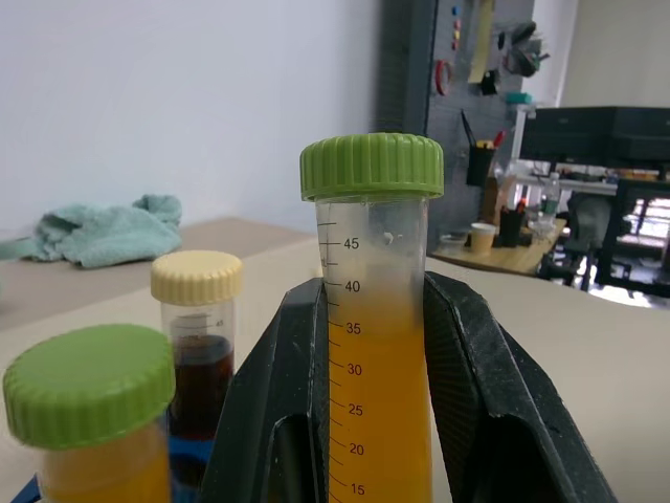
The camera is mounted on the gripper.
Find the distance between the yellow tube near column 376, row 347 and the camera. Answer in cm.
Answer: 9.1 centimeters.
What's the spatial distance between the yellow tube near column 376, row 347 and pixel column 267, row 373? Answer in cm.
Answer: 3.3 centimeters.
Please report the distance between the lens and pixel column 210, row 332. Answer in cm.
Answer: 15.7 centimeters.
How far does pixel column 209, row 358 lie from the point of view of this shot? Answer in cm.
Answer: 16.0 centimeters.
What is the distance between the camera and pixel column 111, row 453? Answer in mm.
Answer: 89 millimeters.
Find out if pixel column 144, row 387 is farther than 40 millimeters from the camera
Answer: Yes.
